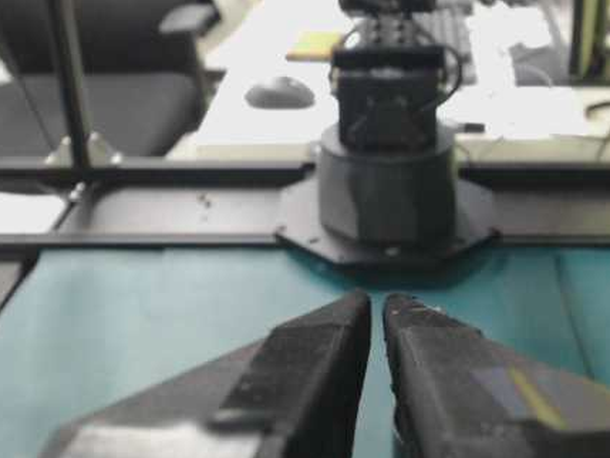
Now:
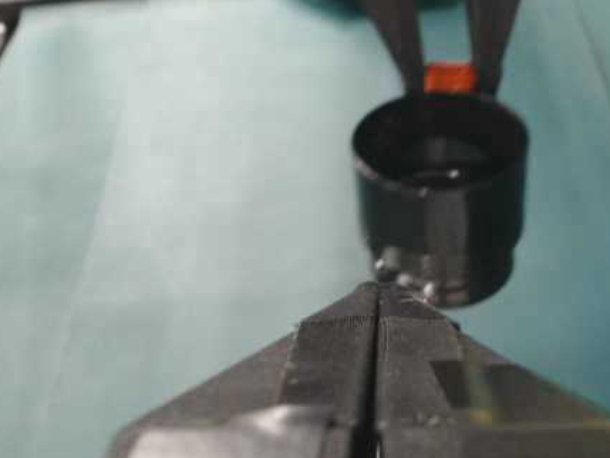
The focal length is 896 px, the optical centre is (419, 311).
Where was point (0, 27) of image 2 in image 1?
[18, 266]
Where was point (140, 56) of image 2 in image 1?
[149, 305]
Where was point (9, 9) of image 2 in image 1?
[30, 249]
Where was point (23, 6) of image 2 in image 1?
[44, 248]
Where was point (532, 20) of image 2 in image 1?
[523, 306]
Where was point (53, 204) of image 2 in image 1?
[45, 440]
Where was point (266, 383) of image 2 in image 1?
on the gripper
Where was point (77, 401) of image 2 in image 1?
out of view
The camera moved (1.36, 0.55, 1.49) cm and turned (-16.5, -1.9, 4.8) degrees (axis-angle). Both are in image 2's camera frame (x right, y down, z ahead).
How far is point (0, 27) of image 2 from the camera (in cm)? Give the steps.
Match in image 1: (18, 266)
Lens distortion: too large to triangulate
Depth by eye ~ 81.1 cm
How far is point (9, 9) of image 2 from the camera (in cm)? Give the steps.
Match in image 1: (30, 249)
Lens distortion: too large to triangulate
Depth by eye ~ 81.2 cm
